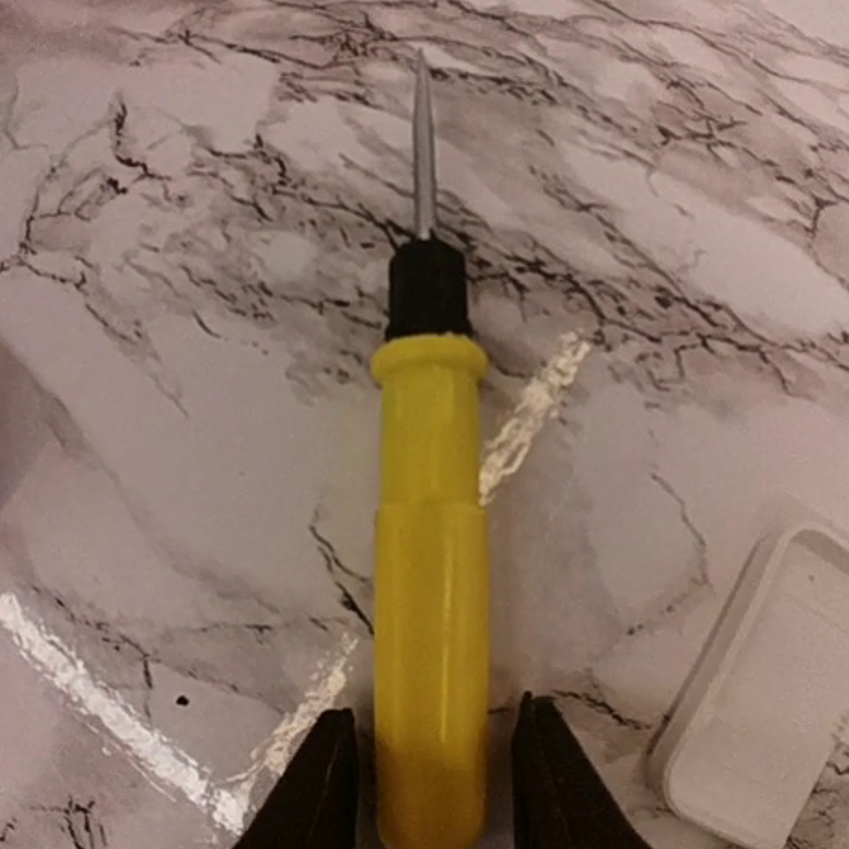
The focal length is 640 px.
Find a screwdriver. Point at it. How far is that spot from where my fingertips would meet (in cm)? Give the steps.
Where the fingertips would meet: pixel (433, 730), depth ≈ 9.4 cm
Screwdriver: pixel (427, 367), depth ≈ 9.6 cm
Ahead = object depth - fingertip depth = 9.6 - 9.4 = 0.2 cm
Right of the fingertips ≈ -0.1 cm
Down from the fingertips ≈ -5.8 cm
Total distance = √(ahead² + right² + down²) = √(0.2² + (-0.1)² + (-5.8)²) = 5.8 cm
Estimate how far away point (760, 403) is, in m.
0.11
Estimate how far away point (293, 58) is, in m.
0.14
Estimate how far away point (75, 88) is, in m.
0.14
